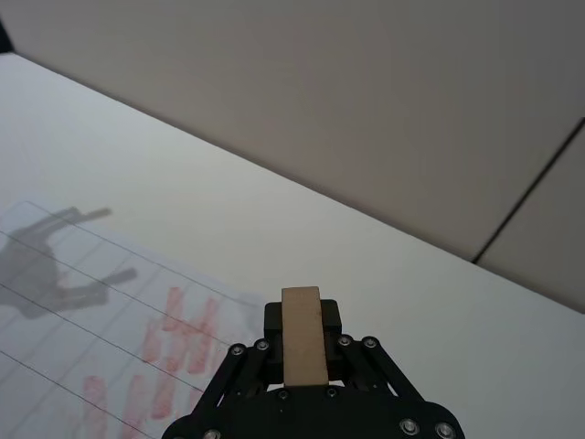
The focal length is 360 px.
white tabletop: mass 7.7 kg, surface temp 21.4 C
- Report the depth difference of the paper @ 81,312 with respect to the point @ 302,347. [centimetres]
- 14.1 cm
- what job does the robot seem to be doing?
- Probably stamping or marking paper
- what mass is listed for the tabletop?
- The tabletop's mass is listed as 7.7 kg.
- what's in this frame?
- A black gripper with a tan block in its jaws over a white surface, with a lined sheet carrying reddish marks and a gripper-like shadow on the left.
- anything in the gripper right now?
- Yes, a tan, wood-like rectangular block.
